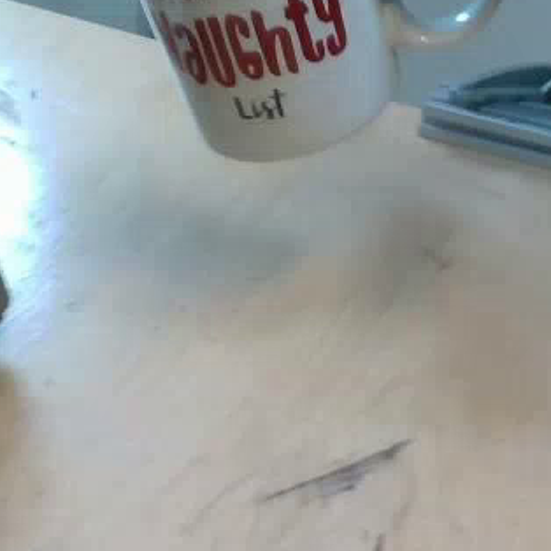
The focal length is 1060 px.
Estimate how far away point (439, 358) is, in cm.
44.6
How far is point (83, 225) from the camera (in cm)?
50.2
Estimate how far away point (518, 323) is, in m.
0.469
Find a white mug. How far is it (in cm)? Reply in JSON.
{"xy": [272, 14], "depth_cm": 34.0}
